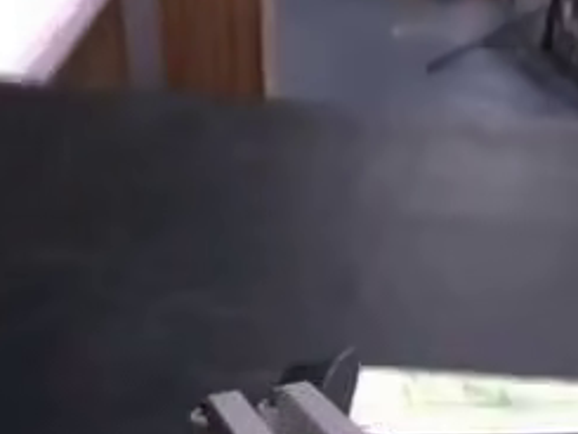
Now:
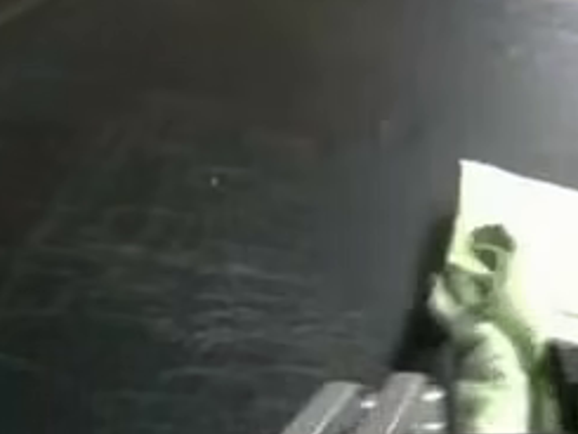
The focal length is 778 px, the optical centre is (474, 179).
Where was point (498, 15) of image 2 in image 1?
[343, 208]
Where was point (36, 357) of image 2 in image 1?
out of view
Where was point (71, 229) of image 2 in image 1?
out of view
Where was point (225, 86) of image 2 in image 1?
out of view
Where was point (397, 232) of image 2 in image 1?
out of view
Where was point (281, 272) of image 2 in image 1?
out of view
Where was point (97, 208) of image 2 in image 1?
out of view
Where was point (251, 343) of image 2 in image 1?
out of view
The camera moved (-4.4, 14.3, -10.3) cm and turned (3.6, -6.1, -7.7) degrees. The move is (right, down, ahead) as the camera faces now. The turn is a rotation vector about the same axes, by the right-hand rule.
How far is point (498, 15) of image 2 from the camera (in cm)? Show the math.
Match in image 1: (343, 208)
Lens distortion: small
Corrected for the turn = (343, 208) rotated by (-3.6, 6.1, 7.7) degrees = (421, 244)
Disparity in y = 244 - 15 = 229 px
Pixels from centre = 244 - 179 = 65 px
Depth = (focal length * move down - pixels from centre * move ahead) / disparity = (778 * 14.3 - 65 * (-10.3)) / 229 = (11125.4 - (-669.5)) / 229 = 11794.9 / 229 = 51.5 cm
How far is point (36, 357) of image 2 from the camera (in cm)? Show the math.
Match in image 1: out of view, so can't triangulate
Estimated depth ≈ 20.0 cm
